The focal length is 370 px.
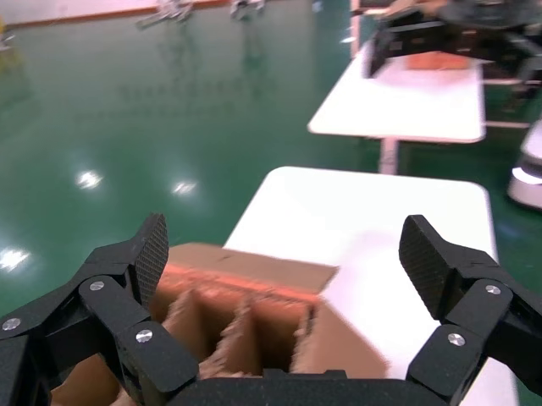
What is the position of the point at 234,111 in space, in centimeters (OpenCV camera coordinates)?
(-24.5, -61.0, 245.3)

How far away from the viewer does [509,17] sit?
29.3 centimetres

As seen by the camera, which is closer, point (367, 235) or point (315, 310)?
point (315, 310)

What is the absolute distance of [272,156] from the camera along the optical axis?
203.2 cm

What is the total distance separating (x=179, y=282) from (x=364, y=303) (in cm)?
37.9

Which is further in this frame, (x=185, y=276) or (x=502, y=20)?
(x=185, y=276)

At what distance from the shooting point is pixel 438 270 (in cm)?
12.9

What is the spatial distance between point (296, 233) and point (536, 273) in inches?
36.26

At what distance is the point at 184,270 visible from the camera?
0.485 metres

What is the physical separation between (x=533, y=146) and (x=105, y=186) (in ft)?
6.225

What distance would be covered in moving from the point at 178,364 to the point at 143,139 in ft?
7.739

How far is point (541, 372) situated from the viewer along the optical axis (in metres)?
0.100

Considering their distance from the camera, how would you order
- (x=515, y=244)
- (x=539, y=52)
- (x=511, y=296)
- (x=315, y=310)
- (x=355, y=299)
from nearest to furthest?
(x=511, y=296) < (x=539, y=52) < (x=315, y=310) < (x=355, y=299) < (x=515, y=244)

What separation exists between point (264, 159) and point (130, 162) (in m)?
0.767

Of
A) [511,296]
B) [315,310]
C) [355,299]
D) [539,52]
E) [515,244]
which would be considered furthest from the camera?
[515,244]

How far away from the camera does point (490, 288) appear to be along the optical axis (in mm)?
107

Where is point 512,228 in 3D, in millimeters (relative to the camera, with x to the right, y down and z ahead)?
(900, 97, 1375)

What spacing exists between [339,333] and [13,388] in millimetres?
350

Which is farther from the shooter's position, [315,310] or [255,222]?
[255,222]

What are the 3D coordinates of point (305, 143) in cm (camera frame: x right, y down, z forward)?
(19.4, -33.8, 210.1)

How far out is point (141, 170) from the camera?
202.2 cm

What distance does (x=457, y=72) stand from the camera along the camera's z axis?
4.415 feet

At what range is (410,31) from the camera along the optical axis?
310mm
